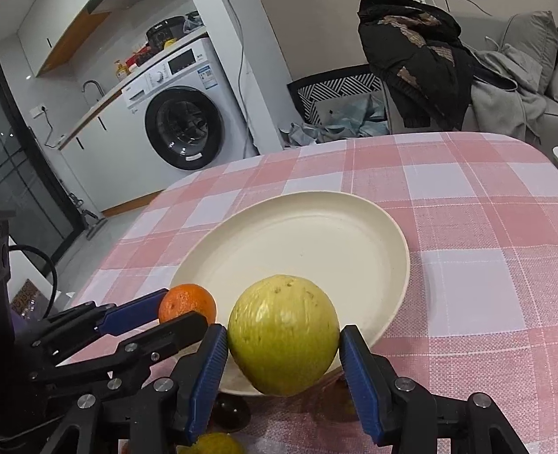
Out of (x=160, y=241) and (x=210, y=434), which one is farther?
(x=160, y=241)

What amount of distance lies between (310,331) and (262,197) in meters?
0.267

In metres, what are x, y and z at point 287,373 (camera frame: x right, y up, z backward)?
(0.003, -0.057, -0.097)

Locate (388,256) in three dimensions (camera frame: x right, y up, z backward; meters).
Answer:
(0.080, -0.020, -0.188)

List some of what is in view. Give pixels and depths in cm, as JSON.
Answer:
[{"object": "larger yellow-green citrus fruit", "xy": [283, 334], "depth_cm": 9.7}]

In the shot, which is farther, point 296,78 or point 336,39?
point 296,78

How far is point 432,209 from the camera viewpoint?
0.752 feet

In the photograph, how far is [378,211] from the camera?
21.0 centimetres

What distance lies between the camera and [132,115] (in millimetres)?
1319

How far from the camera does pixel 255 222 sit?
11.07 inches

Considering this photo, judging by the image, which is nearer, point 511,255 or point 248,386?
point 248,386

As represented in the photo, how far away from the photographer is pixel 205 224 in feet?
1.152

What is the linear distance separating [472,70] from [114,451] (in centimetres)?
112.5

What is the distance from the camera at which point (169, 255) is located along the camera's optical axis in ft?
1.064

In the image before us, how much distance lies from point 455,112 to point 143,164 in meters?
1.768

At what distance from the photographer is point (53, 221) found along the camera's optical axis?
1.780 metres

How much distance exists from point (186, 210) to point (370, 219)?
0.297 meters

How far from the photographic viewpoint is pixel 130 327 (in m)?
0.160
